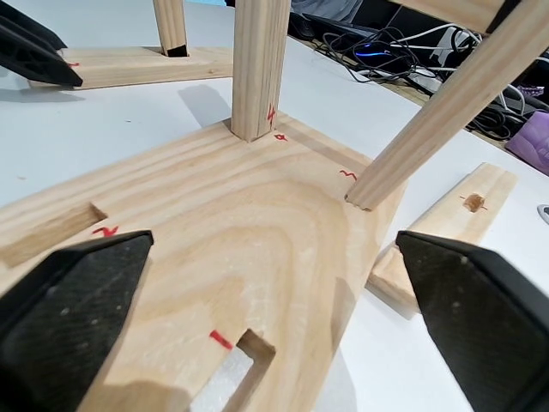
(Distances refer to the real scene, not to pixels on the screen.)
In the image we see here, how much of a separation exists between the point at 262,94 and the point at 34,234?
141 millimetres

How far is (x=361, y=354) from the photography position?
12.1 centimetres

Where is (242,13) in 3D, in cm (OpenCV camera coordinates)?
(-1.8, -11.3, 14.2)

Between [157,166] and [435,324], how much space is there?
14.1 cm

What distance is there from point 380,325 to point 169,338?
10.2cm

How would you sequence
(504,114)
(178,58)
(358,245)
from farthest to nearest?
(504,114)
(178,58)
(358,245)

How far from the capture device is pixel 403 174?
13.8 centimetres

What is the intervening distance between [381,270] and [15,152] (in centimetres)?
22.7

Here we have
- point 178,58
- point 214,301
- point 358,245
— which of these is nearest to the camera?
point 214,301

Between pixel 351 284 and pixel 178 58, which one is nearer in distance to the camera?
pixel 351 284

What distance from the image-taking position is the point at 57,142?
0.17 m

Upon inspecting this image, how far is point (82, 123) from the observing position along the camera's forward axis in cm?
19.0

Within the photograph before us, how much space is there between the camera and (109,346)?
0.248 feet

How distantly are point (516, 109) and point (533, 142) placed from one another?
245 millimetres

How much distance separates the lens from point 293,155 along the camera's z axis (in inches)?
7.12

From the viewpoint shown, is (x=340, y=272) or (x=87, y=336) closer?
(x=87, y=336)

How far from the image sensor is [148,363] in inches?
3.12

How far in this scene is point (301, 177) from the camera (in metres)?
0.17

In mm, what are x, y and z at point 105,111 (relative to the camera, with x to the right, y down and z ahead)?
(-134, -87, 207)

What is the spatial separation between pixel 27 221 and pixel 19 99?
16.2cm

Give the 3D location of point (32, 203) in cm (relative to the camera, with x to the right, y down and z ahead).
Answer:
(-10.0, -0.7, 10.7)

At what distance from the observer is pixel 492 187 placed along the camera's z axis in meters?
0.23
